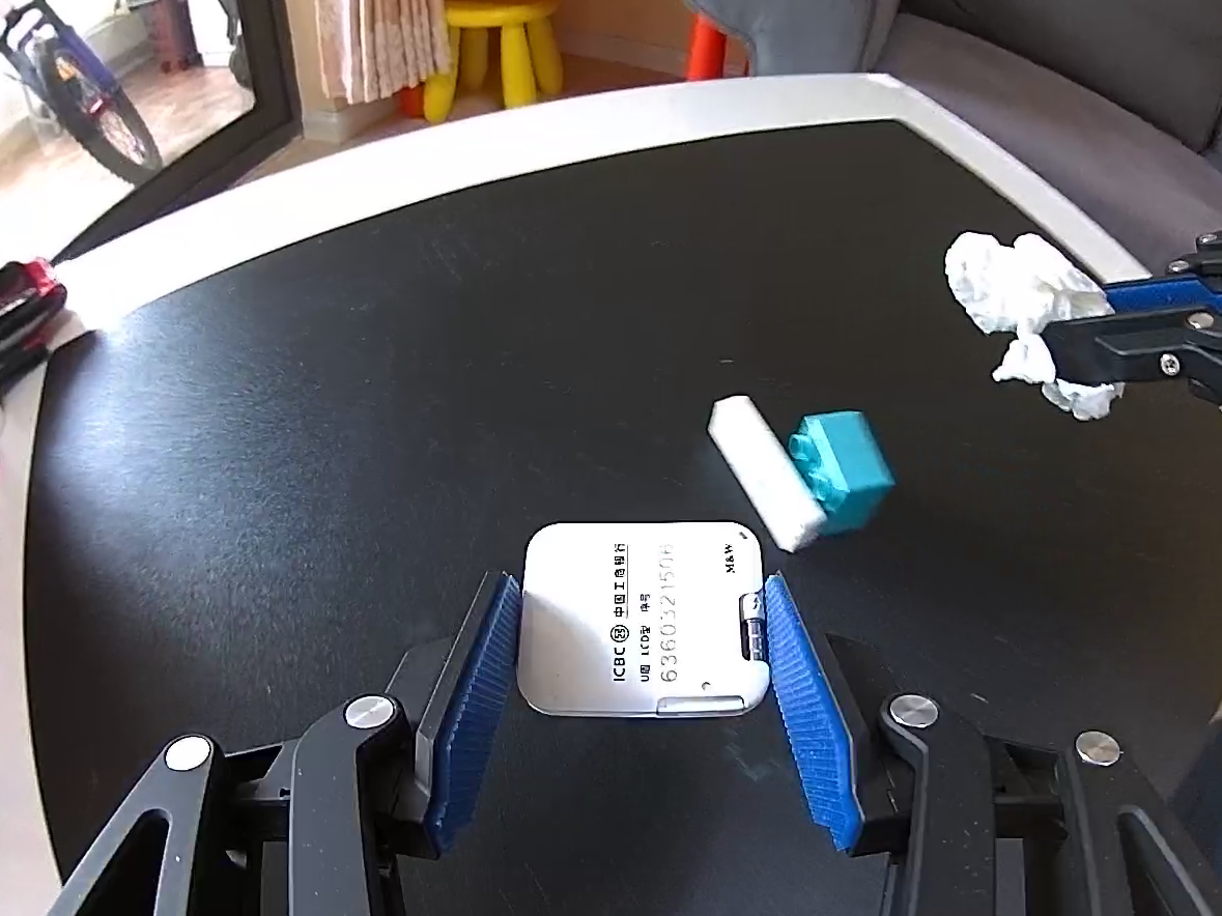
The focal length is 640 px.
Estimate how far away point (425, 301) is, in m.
0.281
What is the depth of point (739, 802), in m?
0.165
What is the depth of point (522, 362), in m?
0.262
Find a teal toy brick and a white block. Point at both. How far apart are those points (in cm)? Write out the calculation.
Teal toy brick: pixel (832, 449), depth ≈ 20.6 cm
White block: pixel (751, 449), depth ≈ 22.2 cm
Difference across the image ≈ 2.5 cm
Depth difference = 22.2 - 20.6 = 1.6 cm
Total distance = √(difference across the image² + depth difference²) = √(2.5² + 1.6²) = 3.0 cm
